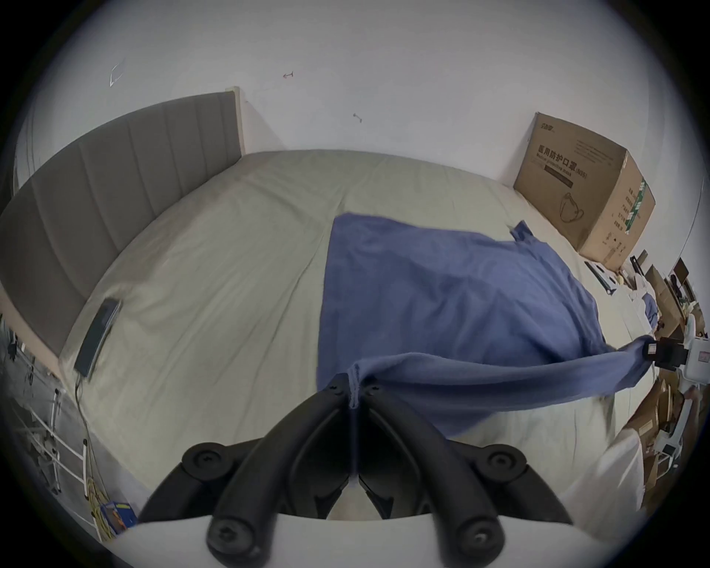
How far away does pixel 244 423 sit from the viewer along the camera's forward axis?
0.158 metres

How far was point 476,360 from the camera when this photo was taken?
0.703ft

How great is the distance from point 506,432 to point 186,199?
89.8 centimetres

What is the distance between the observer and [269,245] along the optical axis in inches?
13.35

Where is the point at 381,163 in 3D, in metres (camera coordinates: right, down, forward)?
(0.104, -0.481, 0.737)

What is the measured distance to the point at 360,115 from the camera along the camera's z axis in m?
0.764

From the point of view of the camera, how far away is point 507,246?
391 mm

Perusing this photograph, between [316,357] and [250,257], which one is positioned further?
[250,257]

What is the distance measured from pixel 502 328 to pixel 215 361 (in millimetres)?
365

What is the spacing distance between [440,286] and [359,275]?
0.384 ft

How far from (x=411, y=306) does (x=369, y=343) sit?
3.01 inches

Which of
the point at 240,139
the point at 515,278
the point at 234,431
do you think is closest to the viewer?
the point at 234,431

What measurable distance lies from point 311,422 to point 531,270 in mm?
505

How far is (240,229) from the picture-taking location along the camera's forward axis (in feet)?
1.206

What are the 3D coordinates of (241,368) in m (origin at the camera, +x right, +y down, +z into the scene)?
(-0.125, 0.091, 0.198)

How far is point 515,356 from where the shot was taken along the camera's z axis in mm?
216

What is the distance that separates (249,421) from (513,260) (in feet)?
1.717

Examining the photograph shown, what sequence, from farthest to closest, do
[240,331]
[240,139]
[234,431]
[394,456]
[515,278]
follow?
[240,139] > [515,278] > [240,331] > [234,431] > [394,456]

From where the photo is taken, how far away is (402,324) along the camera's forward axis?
248 millimetres

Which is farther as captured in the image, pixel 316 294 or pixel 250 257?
pixel 250 257

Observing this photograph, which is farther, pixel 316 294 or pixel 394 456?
pixel 316 294

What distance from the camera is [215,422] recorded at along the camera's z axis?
5.99 inches

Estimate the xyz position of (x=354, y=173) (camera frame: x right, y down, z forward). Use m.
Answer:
(-0.002, -0.357, 0.613)
